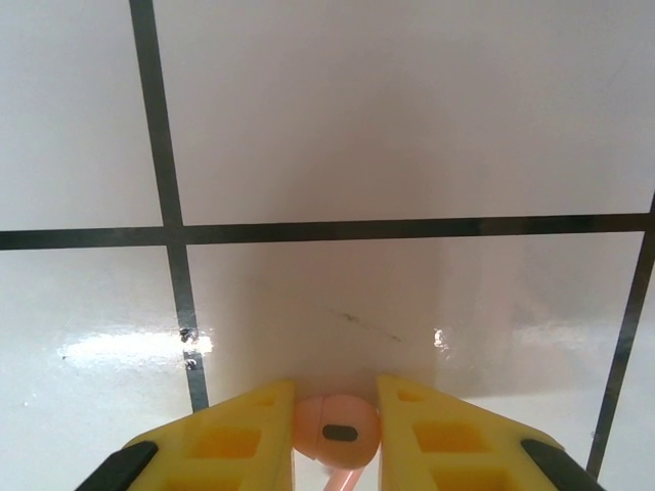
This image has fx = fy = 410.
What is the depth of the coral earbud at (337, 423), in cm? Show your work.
True size: about 1.5 cm
Edges: (337, 395), (337, 467)
Size in the image = 467 - 395 = 72 px
Depth = focal length * true size / size in the image = 410 * 1.5 / 72 = 8.5 cm
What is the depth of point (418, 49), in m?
0.072
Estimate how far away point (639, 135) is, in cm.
7.8
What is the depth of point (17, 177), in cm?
7.6
